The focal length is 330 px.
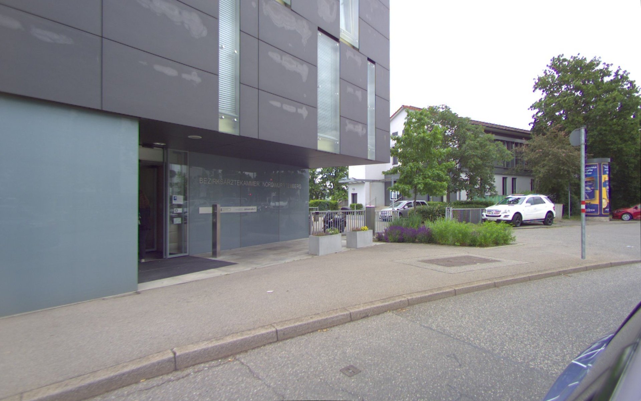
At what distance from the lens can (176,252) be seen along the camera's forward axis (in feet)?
30.2

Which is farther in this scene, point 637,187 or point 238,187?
point 637,187

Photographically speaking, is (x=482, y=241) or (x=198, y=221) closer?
(x=198, y=221)

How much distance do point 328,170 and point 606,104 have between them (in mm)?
43345

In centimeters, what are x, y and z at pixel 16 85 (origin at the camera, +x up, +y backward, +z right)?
(137, -425, -384)

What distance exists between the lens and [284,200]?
1234cm

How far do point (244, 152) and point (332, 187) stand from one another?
49.1m

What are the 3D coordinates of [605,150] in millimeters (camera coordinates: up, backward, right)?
(3456, -25782, 22503)

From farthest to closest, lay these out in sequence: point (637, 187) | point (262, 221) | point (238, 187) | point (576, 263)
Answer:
point (637, 187), point (262, 221), point (238, 187), point (576, 263)

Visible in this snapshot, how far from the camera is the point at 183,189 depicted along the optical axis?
903cm

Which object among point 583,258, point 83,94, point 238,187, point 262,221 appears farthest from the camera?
point 262,221

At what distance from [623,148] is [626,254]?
22.8 m

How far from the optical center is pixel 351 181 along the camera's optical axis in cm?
3601

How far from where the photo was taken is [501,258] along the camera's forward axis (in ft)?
25.1

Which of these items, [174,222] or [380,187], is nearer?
[174,222]

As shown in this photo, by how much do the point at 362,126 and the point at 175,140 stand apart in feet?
17.9

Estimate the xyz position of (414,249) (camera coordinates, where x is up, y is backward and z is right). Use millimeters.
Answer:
(-1427, -9236, 2750)

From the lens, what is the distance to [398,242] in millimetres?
11297

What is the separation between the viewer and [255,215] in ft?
36.5

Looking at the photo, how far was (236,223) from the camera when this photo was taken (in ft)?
34.2

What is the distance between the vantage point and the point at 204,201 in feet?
31.0

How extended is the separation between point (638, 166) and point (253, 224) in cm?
3435

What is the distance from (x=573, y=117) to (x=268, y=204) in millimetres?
26191
